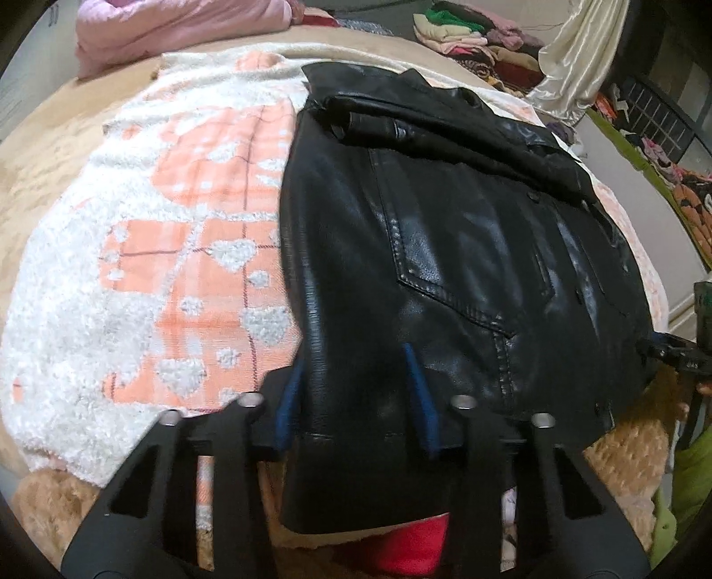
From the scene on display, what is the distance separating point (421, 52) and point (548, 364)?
1.431 metres

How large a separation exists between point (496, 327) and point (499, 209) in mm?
108

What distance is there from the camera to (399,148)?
0.213 meters

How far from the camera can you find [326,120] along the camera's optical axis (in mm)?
212

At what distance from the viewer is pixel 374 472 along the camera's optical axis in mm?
84

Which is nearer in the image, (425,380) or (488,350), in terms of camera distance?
(425,380)

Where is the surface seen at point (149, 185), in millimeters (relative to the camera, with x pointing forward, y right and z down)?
(144, -147, -70)

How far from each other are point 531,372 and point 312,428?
12.2 cm

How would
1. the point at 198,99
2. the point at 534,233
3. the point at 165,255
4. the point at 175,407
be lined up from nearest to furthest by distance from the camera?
the point at 175,407 < the point at 165,255 < the point at 534,233 < the point at 198,99

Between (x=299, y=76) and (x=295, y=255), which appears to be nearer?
(x=295, y=255)

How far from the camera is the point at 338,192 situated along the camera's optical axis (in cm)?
15.3

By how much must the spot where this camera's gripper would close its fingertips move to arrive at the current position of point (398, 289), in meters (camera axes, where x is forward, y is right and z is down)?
(0.005, 0.022, -0.032)

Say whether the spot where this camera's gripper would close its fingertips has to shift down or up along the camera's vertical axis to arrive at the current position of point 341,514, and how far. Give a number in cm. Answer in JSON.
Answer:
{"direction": "down", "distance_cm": 4.7}

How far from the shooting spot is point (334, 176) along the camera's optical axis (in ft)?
0.521

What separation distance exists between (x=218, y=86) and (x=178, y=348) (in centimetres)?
33.7

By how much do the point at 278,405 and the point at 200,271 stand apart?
0.089 meters

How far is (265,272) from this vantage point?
137 millimetres

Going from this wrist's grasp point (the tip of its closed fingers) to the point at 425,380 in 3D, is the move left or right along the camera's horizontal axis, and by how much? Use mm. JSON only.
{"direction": "right", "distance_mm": 25}

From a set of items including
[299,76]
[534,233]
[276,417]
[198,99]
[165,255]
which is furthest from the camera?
[299,76]

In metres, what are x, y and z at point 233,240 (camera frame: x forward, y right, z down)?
(0.137, -0.066, -0.024)

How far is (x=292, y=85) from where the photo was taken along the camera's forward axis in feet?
0.967

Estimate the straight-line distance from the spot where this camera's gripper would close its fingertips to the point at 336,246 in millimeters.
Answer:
54

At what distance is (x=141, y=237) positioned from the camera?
12.9 cm

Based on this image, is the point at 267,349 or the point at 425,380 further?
the point at 267,349

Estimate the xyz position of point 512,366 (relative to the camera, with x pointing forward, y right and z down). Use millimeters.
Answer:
(126, 85, 45)

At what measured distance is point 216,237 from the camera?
0.444 ft
